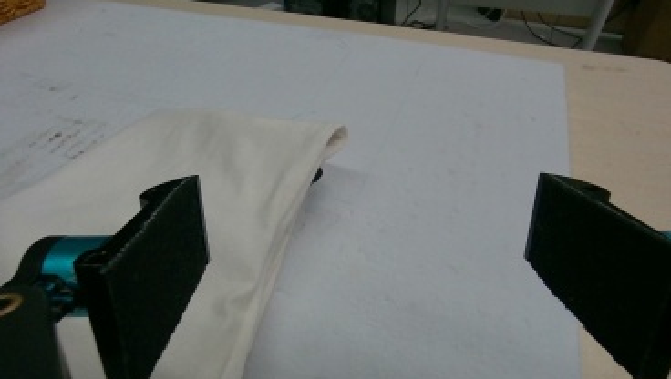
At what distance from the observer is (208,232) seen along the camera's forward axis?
223mm

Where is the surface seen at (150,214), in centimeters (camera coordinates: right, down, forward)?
(-3.8, 0.5, 7.9)

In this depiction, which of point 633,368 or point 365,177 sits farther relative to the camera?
point 365,177

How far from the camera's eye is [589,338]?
178 millimetres

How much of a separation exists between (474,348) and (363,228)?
0.084m

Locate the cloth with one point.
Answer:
[214, 177]

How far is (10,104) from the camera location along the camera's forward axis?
33.2 centimetres

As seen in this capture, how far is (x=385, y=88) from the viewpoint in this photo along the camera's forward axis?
0.345m

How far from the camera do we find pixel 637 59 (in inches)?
15.63

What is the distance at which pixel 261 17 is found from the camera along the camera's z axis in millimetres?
483

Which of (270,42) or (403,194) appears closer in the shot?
(403,194)

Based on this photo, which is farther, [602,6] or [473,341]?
[602,6]

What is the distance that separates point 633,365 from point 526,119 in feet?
0.875

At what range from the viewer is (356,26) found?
1.519 ft

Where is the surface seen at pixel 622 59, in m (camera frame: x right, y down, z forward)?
(0.283, -0.129, 0.396)

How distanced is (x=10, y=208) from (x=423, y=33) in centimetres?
40.8

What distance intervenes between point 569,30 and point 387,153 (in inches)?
87.10

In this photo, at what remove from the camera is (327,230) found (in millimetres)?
225
